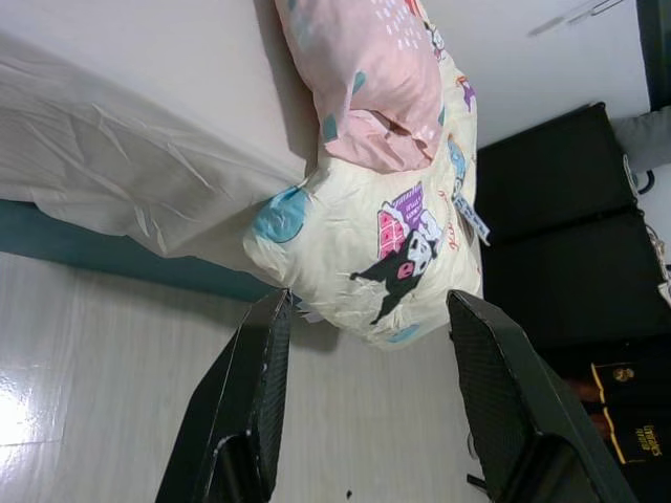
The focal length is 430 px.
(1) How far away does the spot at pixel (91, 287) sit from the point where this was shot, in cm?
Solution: I'd say 75.3 cm.
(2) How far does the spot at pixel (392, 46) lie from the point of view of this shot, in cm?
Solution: It's 59.4 cm away.
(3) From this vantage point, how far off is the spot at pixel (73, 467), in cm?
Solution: That's 68.8 cm.
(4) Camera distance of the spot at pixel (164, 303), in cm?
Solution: 85.5 cm from the camera.
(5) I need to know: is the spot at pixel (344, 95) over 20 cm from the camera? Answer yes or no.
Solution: Yes
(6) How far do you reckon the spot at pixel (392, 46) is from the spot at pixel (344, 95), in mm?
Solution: It comes to 131 mm.
